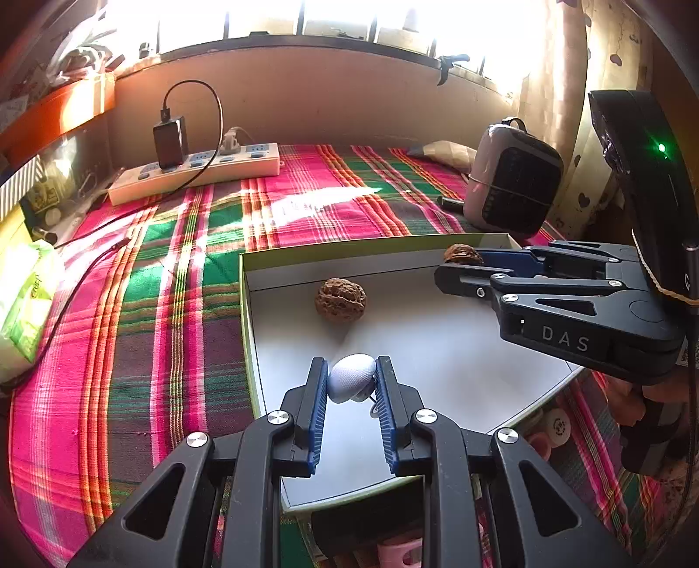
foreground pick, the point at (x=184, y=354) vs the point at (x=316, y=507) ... point at (x=316, y=507)
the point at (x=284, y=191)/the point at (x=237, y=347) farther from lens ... point at (x=284, y=191)
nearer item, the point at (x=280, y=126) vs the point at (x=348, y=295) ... point at (x=348, y=295)
